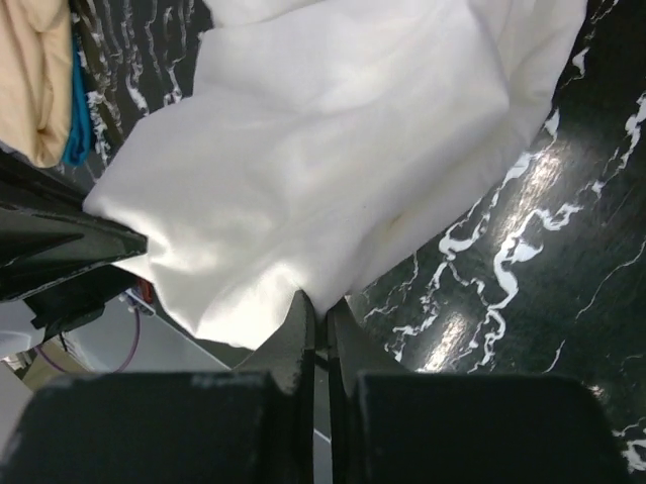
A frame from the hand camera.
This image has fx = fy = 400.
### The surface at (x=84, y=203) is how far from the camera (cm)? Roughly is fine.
about 22 cm

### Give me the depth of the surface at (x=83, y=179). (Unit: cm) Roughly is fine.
about 56 cm

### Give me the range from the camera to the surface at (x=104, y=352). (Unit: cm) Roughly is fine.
about 83 cm

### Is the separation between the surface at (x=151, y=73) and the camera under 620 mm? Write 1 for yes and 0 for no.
1

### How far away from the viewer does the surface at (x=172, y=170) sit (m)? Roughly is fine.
about 0.23 m

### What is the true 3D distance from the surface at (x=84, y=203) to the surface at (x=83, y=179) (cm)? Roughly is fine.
about 40 cm

